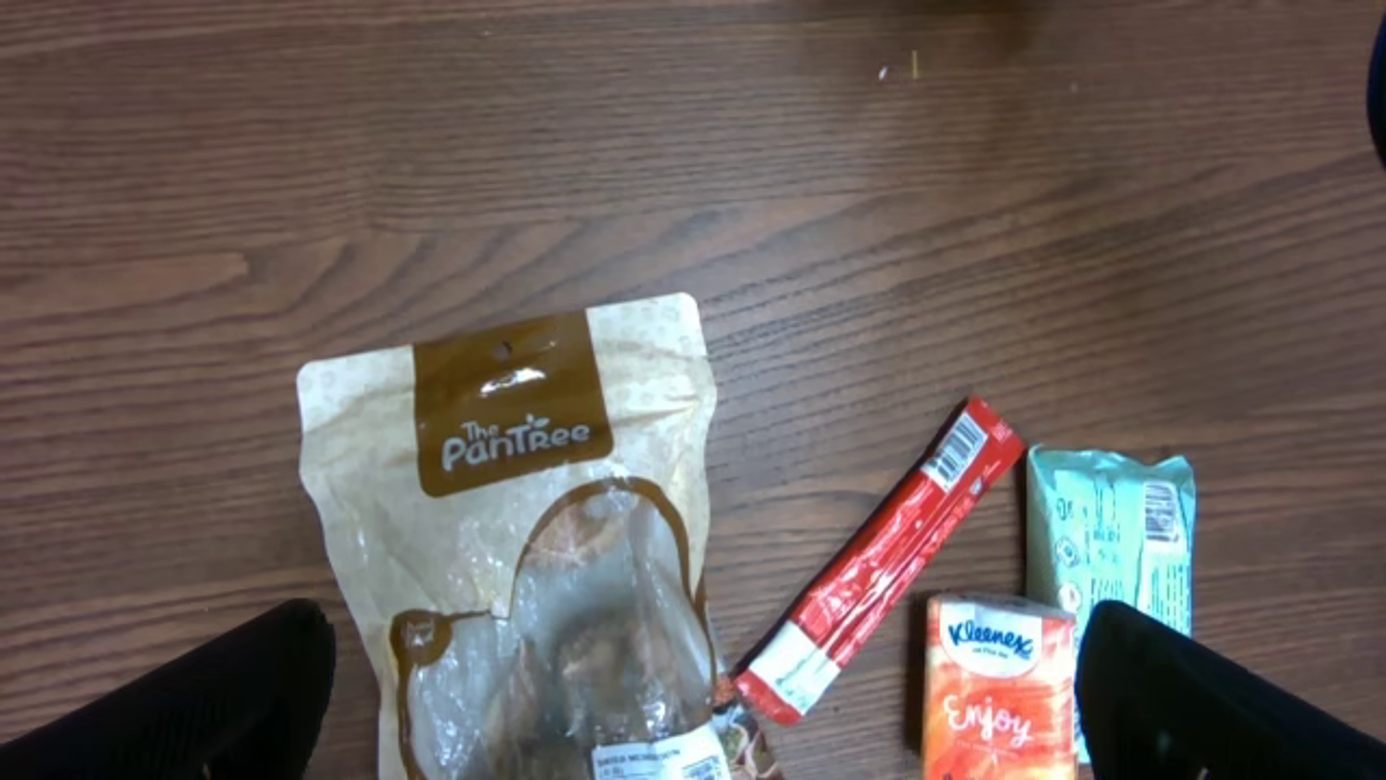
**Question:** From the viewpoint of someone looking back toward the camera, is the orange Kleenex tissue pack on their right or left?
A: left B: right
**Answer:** A: left

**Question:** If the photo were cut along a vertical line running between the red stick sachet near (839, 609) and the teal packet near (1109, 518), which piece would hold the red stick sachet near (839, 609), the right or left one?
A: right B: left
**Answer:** B: left

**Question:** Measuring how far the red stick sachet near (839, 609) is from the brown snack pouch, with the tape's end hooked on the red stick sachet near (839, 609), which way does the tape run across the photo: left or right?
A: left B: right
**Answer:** A: left

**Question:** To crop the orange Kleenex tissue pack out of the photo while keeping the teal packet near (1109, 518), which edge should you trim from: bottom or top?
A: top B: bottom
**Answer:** B: bottom

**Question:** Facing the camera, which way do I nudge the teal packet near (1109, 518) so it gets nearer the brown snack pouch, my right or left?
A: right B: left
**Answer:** A: right

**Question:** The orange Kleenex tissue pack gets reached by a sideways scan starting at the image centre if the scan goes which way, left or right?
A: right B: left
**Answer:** A: right

